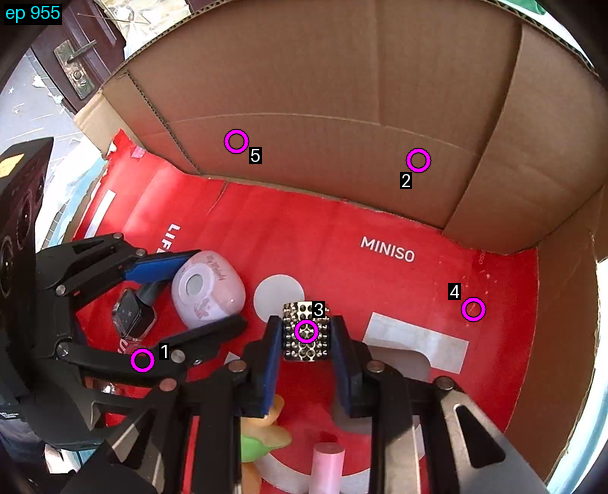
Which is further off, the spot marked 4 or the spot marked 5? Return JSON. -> {"answer": "spot marked 5"}
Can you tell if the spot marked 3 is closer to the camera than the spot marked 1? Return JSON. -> {"answer": false}
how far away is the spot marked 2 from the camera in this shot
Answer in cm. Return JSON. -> {"answer_cm": 9.3}
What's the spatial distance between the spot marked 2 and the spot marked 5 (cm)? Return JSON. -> {"answer_cm": 11.3}
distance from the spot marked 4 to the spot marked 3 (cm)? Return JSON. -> {"answer_cm": 10.3}
